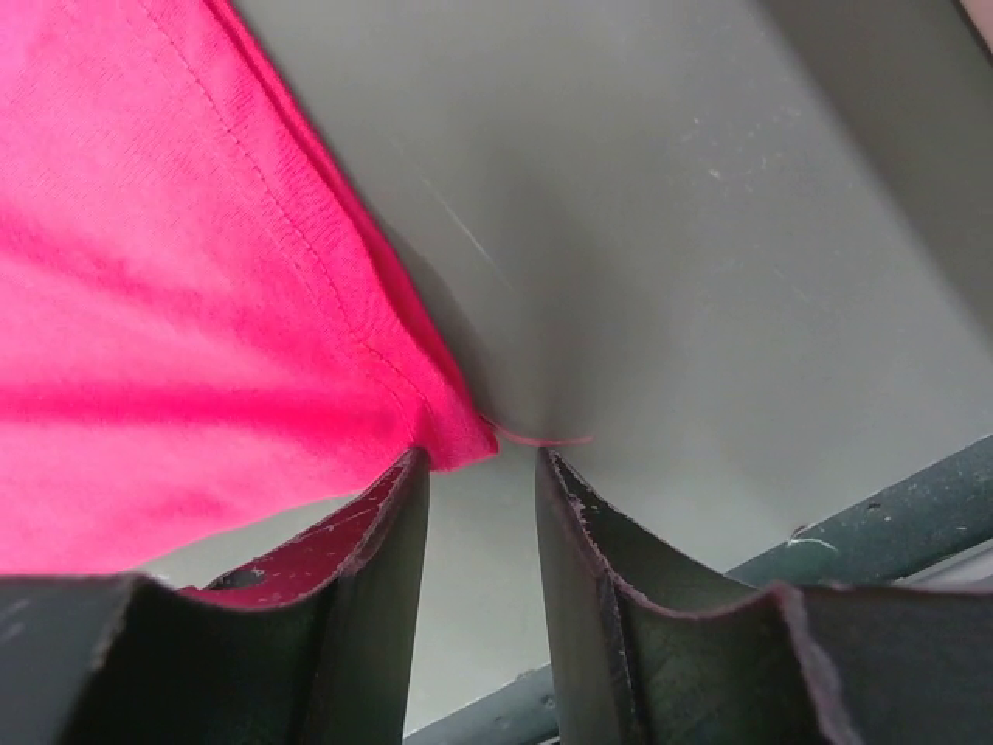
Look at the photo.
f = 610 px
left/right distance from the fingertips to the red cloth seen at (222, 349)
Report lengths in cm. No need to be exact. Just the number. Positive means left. 7
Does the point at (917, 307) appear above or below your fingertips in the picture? above
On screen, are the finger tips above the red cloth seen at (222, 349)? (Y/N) N
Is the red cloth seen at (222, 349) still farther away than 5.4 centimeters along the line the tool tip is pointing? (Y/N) N
